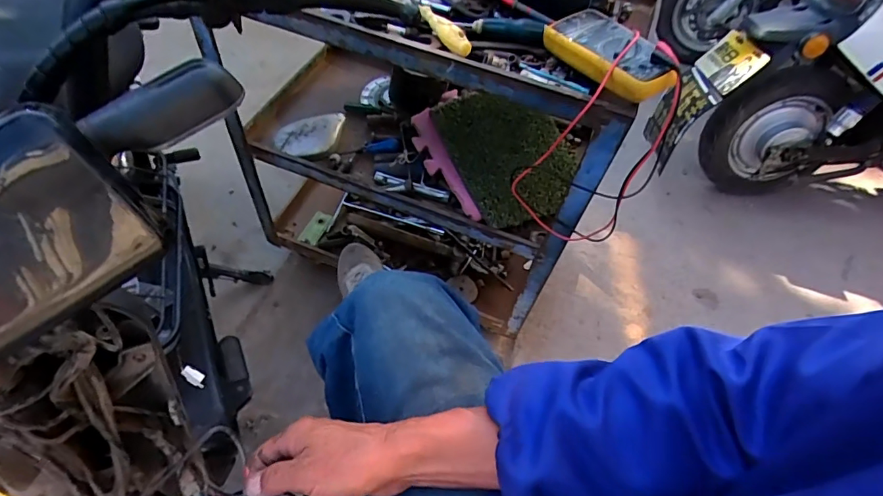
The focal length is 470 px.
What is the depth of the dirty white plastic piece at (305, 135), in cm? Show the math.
Edges: (273, 142), (342, 127)
True size ≈ 13.8 cm
Apparent size = √((342 - 273)² + (142 - 127)²) = 71 px
Distance from the camera = focal length × true size / apparent size = 470 × 13.8 / 71 = 91.4 cm
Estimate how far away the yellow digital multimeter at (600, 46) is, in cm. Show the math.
Edges: (554, 22), (668, 88)
True size ≈ 16.9 cm
Apparent size = √((668 - 554)² + (88 - 22)²) = 132 px
Distance from the camera = focal length × true size / apparent size = 470 × 16.9 / 132 = 60.2 cm
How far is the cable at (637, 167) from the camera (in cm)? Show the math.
Edges: (678, 63), (542, 229)
True size ≈ 30.8 cm
Apparent size = √((678 - 542)² + (229 - 63)²) = 215 px
Distance from the camera = focal length × true size / apparent size = 470 × 30.8 / 215 = 67.3 cm
